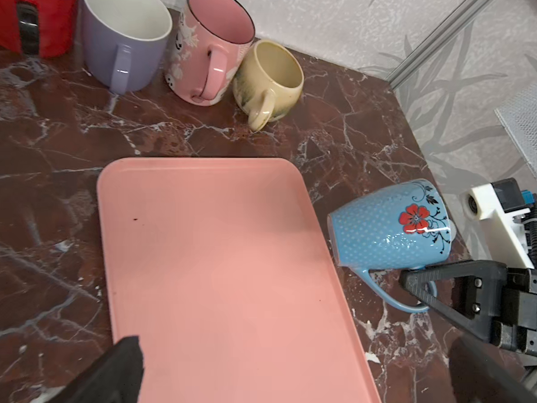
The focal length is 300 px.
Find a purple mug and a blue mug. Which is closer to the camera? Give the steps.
Purple mug: pixel (127, 18), depth ≈ 36.4 cm
Blue mug: pixel (392, 231), depth ≈ 27.8 cm
Compare the depths: 27.8 < 36.4
Answer: blue mug
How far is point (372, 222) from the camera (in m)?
0.28
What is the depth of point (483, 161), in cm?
72.3
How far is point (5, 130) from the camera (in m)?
0.29
